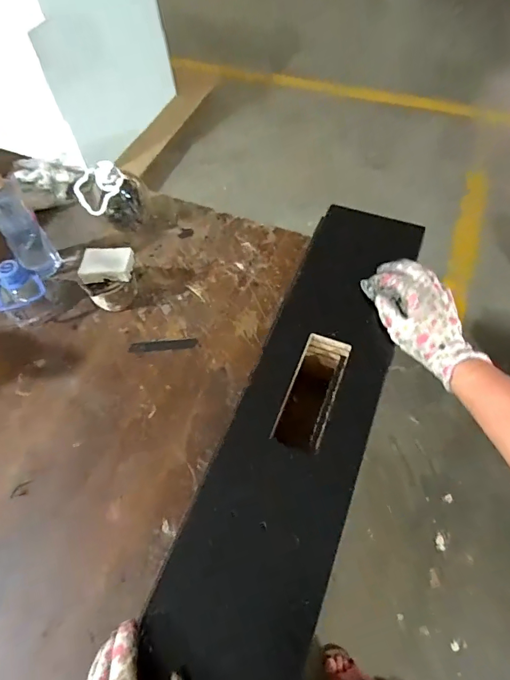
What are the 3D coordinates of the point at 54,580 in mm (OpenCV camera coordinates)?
(-216, 260, 463)

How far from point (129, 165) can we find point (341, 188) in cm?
117.2

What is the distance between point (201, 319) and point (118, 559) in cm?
32.8

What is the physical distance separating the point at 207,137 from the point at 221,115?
0.130 metres

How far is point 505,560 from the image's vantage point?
1128 millimetres

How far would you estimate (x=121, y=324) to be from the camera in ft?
2.073

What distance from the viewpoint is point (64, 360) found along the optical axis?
615 millimetres

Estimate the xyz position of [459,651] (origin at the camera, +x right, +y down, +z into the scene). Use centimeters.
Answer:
(50.0, 76.2, 105.0)

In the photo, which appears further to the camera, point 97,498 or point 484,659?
point 484,659

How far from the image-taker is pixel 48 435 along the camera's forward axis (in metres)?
0.556

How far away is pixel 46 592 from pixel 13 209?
485 millimetres

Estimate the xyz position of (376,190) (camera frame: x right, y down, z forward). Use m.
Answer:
(0.680, -0.839, 2.403)

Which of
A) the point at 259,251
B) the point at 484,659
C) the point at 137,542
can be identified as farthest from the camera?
the point at 484,659

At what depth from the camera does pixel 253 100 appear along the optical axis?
7.184 ft

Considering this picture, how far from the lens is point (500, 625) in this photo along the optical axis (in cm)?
106.3

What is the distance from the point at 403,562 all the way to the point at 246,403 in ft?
3.214

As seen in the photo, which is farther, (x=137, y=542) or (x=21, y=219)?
(x=21, y=219)

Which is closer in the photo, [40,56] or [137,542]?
[137,542]

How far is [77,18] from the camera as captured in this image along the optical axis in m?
1.329

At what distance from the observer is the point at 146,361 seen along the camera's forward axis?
606 millimetres

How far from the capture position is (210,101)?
2.129 meters

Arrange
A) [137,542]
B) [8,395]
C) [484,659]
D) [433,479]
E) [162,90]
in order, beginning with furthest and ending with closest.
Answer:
[162,90]
[433,479]
[484,659]
[8,395]
[137,542]

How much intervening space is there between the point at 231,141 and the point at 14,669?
226.1 centimetres
